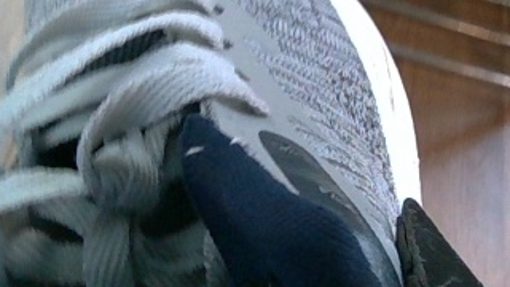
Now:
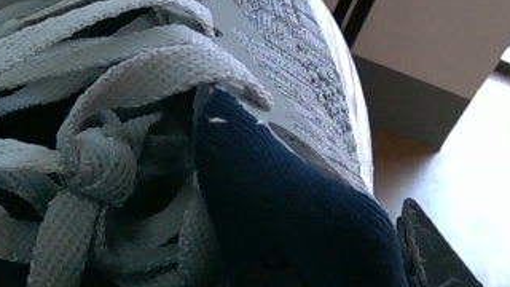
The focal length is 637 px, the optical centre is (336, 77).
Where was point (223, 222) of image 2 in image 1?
on the gripper
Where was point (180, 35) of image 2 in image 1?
moved
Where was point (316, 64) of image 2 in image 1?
moved
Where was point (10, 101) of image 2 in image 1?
moved
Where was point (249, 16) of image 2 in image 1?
moved
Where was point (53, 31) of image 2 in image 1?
moved
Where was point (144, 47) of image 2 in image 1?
moved
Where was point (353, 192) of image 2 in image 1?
on the gripper
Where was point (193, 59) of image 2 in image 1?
moved
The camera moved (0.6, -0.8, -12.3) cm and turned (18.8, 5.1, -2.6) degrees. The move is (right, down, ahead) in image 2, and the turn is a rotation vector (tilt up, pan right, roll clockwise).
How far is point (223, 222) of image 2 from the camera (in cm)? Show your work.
In image 1: it moves with the camera, so can't triangulate
Estimated depth ≈ 7.8 cm
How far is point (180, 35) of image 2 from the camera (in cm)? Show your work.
In image 1: it moved, so can't triangulate
Estimated depth ≈ 10.3 cm
